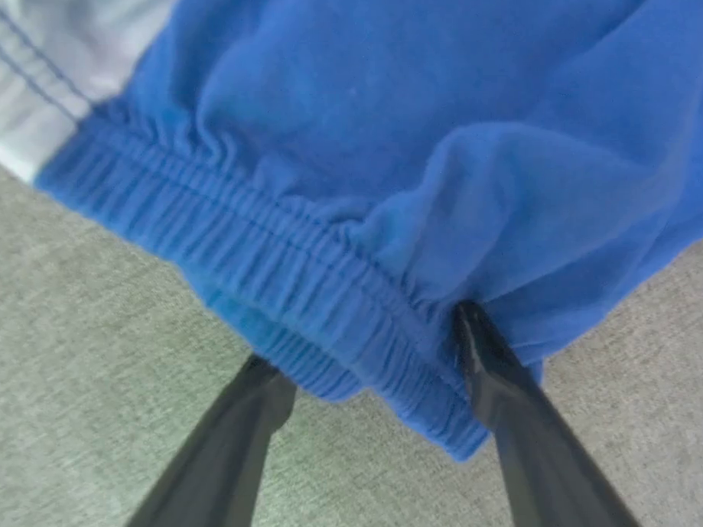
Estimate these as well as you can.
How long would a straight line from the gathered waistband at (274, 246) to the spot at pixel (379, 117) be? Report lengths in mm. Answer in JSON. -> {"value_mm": 38}
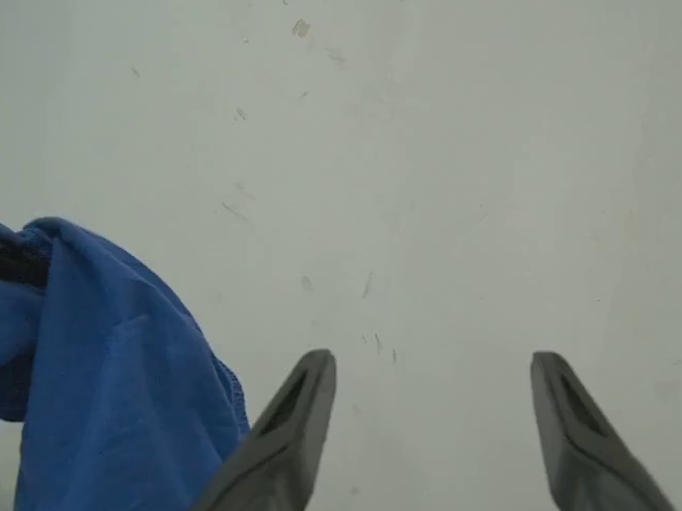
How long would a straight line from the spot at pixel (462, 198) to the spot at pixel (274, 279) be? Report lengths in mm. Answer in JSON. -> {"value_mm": 202}
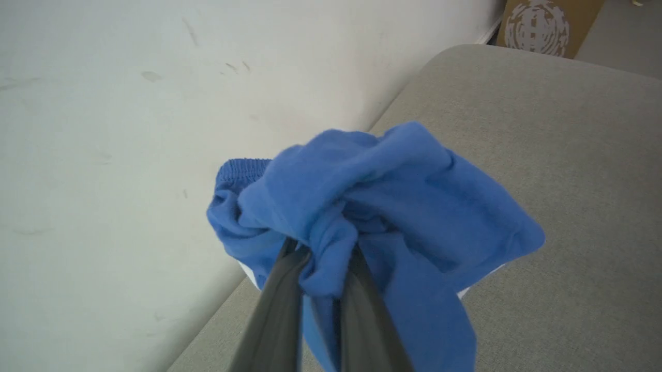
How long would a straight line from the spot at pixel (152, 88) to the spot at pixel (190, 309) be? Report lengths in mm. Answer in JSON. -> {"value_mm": 381}
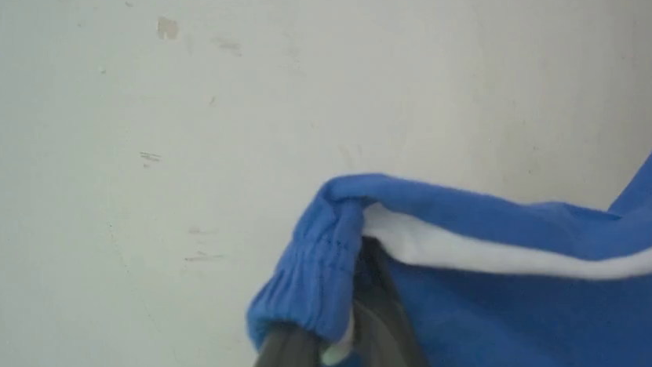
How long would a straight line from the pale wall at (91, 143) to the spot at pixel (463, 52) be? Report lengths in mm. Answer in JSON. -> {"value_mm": 353}
